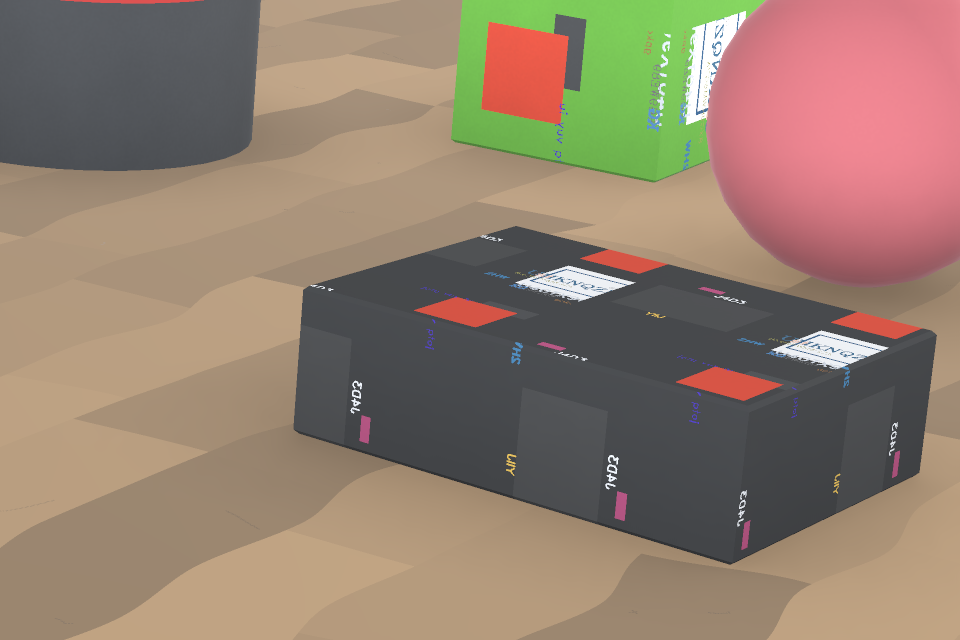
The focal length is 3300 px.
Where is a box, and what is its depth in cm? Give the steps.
Location: (615, 388)
Opposite edges: (301, 314), (919, 469)
Span in the image = √((919 - 301)² + (469 - 314)²) = 637 px
Actual span ≈ 11.6 cm
Depth = focal length · actual span / span in the image = 3300 · 11.6 / 637 = 60.1 cm
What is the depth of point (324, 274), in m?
0.703
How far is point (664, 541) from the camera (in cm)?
55.7
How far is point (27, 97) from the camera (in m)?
0.768
